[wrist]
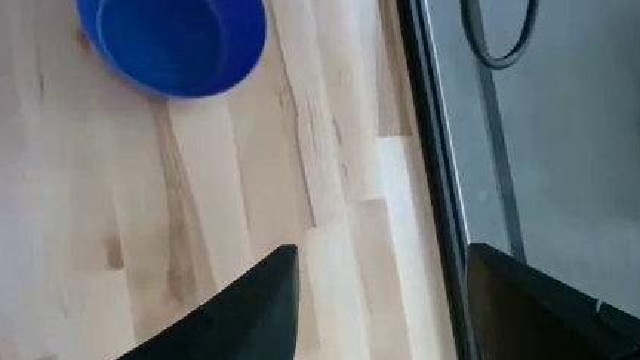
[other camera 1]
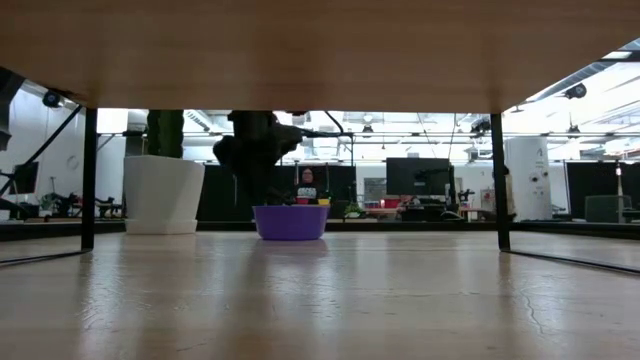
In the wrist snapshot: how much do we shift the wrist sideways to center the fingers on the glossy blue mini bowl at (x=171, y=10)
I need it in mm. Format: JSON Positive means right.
{"right_mm": -143}
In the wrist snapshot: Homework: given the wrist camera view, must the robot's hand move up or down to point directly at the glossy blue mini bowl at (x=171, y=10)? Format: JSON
{"answer": "up"}
